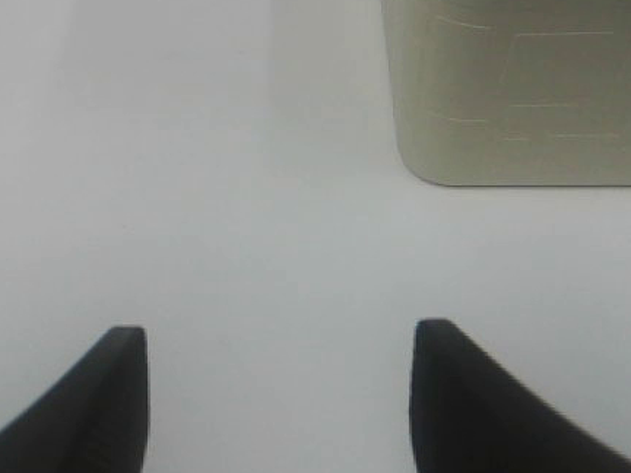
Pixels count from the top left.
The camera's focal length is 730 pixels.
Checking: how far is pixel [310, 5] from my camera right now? About 57 cm.
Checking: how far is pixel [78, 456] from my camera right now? About 8 cm.
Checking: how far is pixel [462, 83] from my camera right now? About 39 cm.
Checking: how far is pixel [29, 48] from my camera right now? About 53 cm.
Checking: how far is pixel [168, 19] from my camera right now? About 56 cm.
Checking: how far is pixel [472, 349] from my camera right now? About 11 cm.
